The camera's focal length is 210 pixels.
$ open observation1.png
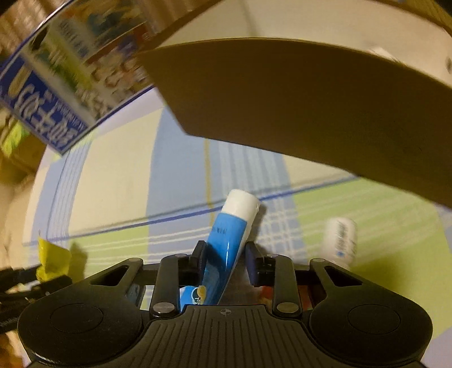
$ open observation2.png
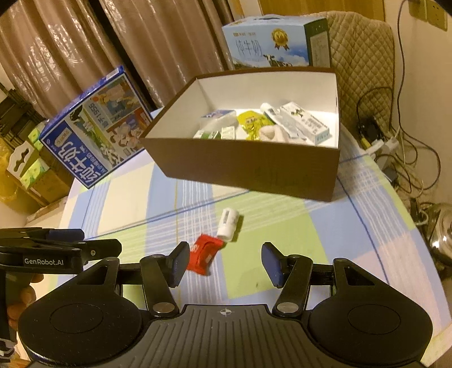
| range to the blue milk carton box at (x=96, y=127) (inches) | 17 |
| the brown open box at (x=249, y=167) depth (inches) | 12 |
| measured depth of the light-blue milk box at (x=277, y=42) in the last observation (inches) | 16 |
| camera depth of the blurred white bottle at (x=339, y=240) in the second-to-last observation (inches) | 5 |
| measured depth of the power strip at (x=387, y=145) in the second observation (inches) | 20 |
